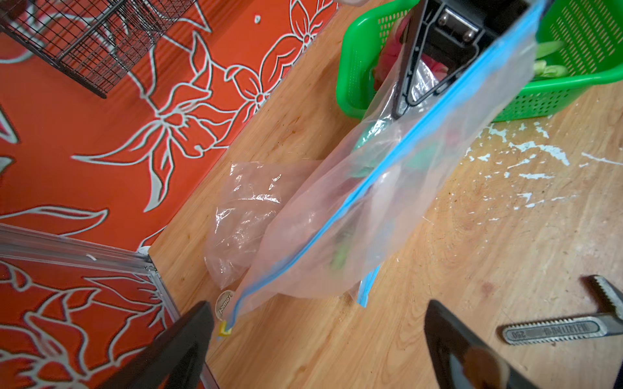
The estimated depth of the surface at (487, 21) from the camera is 156 mm.
The picture puts the surface at (150, 52) at a depth of 421 mm.
The z-distance from the camera to the surface at (178, 168) is 539 mm.
The range from the camera to the surface at (101, 306) is 398 mm.
The range from the camera to the surface at (350, 320) is 319 mm.
